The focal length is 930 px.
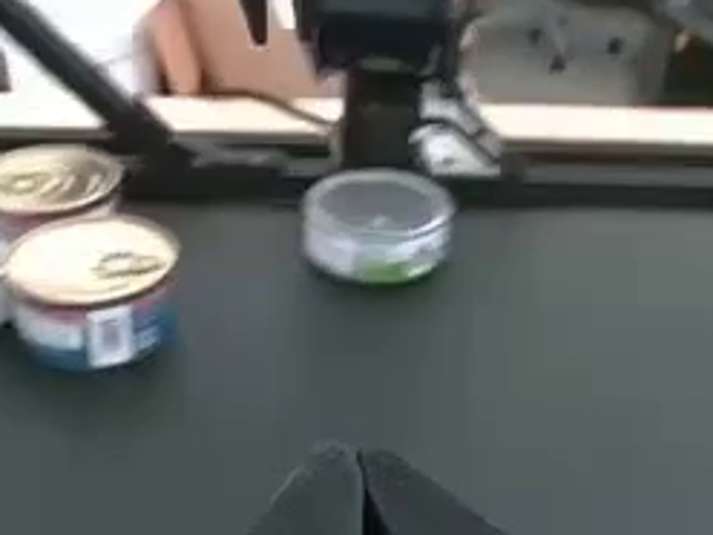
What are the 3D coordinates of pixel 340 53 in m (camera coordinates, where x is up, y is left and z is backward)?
(0.129, 0.011, -0.574)

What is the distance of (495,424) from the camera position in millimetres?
434

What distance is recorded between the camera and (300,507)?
8.4 cm

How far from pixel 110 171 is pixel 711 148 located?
43.0 centimetres

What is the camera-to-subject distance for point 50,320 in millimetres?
429

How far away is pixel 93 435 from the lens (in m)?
0.405

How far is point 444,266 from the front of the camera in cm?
56.0

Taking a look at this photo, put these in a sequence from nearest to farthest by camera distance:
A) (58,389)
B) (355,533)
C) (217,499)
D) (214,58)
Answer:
(355,533)
(217,499)
(58,389)
(214,58)

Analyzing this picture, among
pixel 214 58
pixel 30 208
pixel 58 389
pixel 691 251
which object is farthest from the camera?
pixel 214 58

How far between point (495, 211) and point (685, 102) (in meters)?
1.856

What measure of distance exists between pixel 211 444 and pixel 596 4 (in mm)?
3843

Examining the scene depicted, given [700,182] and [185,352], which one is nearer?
[185,352]

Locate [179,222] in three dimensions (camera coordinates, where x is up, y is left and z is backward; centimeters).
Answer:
(2.8, 11.4, -59.0)

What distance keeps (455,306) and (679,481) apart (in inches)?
6.24

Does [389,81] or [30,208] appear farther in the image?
[389,81]

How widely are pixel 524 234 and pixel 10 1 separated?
346 mm

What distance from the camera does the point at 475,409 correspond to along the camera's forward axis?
44.1cm

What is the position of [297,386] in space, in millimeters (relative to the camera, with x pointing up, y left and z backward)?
(-58, 29, -448)

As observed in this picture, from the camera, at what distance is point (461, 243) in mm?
588

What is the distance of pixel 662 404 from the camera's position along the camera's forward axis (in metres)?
0.456

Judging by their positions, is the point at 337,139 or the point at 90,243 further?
the point at 337,139

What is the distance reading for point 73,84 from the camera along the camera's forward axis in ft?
1.881

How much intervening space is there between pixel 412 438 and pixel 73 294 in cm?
17.1
